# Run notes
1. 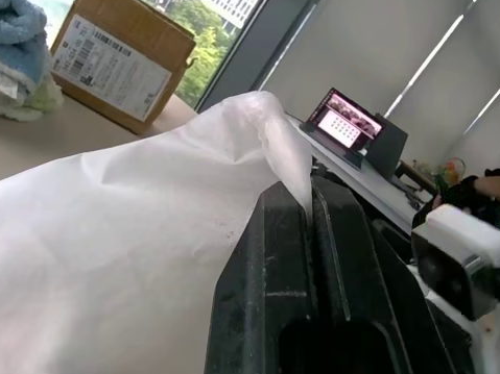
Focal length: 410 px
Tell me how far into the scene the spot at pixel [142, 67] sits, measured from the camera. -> 46.3 centimetres.
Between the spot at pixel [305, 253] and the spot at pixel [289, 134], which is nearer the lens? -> The spot at pixel [305, 253].
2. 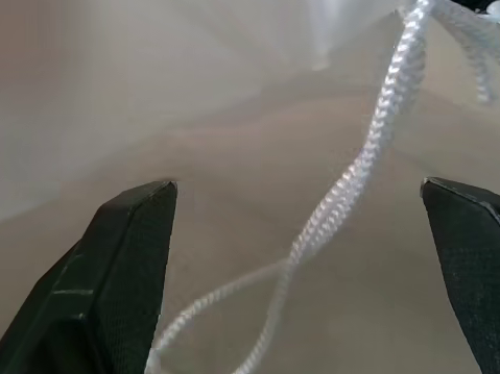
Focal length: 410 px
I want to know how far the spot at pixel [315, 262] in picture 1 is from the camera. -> 6.7 centimetres.
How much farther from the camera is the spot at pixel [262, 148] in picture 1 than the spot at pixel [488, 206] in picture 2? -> 2.2 centimetres.
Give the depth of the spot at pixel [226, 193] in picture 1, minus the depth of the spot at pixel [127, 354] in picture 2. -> 3.3 centimetres.
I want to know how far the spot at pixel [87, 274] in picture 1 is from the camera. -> 8.9 centimetres.
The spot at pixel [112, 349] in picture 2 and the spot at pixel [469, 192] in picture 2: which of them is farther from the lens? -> The spot at pixel [469, 192] in picture 2.
